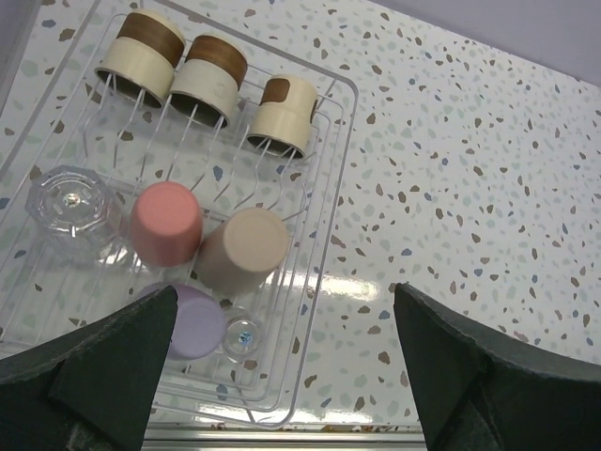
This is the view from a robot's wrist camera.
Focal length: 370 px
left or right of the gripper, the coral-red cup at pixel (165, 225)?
Left.
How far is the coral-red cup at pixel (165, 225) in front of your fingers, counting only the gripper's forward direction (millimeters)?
Approx. 137 millimeters.
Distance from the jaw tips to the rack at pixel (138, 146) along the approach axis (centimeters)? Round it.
Approx. 31 centimeters.
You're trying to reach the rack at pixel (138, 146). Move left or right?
Left.
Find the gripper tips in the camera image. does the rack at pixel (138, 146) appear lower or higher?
Higher.
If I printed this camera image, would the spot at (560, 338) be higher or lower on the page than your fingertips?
Lower.
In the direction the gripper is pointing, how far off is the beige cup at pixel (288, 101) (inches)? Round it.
Approx. 12 inches.
